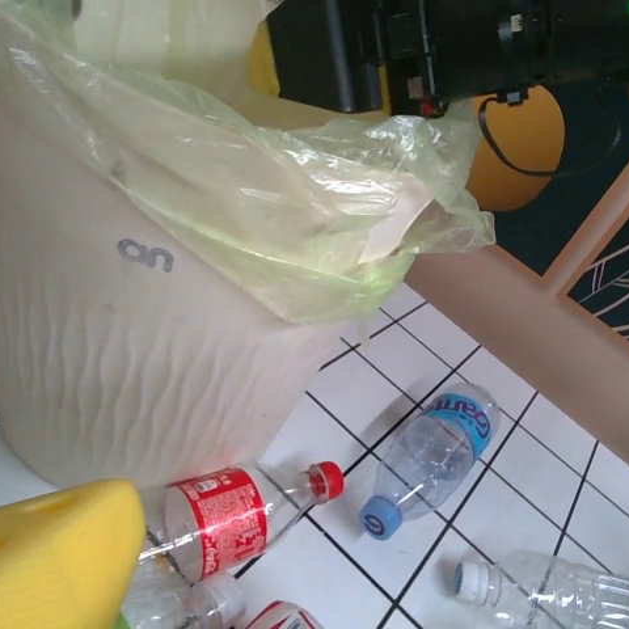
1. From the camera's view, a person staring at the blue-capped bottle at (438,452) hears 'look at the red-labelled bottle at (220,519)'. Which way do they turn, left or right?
Left.
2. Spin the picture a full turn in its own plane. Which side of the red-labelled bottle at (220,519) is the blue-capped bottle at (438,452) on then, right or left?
Right.
